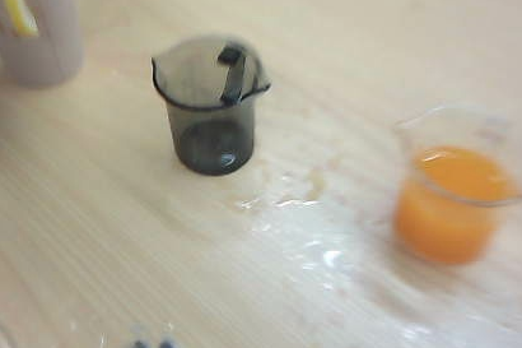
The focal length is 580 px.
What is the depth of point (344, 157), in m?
0.337
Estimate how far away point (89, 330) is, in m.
0.283
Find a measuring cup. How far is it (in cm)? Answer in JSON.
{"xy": [208, 78], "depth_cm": 31.7}
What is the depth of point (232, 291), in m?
0.291
